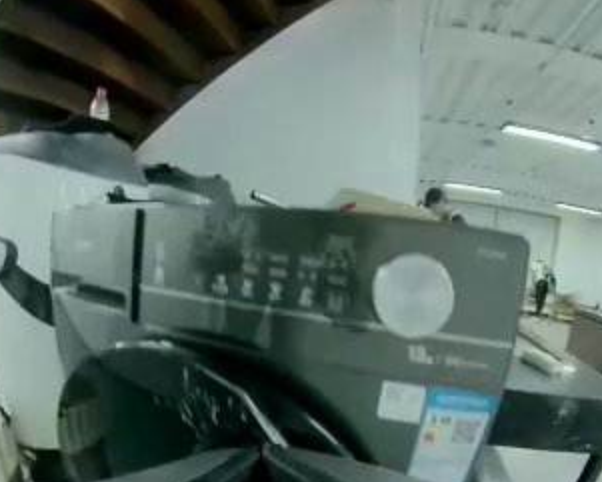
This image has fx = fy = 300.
Q1. Does the spot at pixel (265, 309) appear closer to the camera than the control knob in this picture? Return a boolean. Answer 'null' if you can't see it.
A1. False

